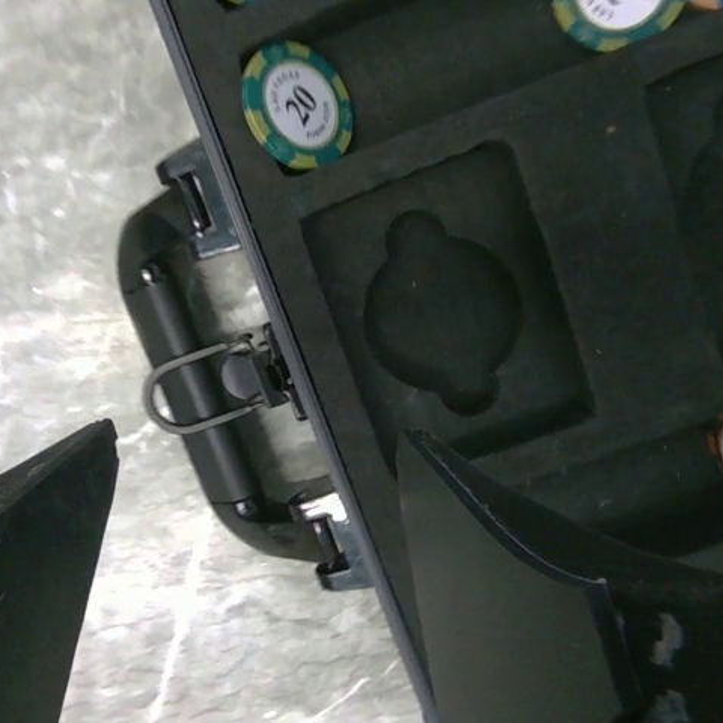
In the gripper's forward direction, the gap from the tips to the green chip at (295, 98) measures 11.0 cm.
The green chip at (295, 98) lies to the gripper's right.
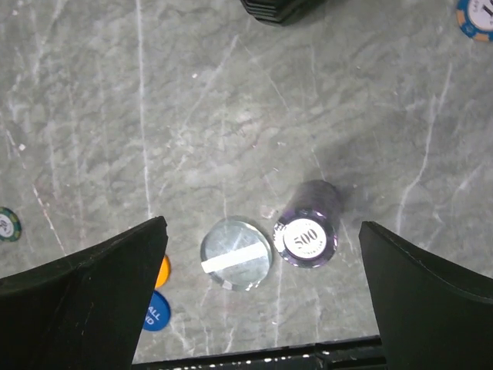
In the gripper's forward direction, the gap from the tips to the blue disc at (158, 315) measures 3.1 cm.
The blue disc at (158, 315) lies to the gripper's left.
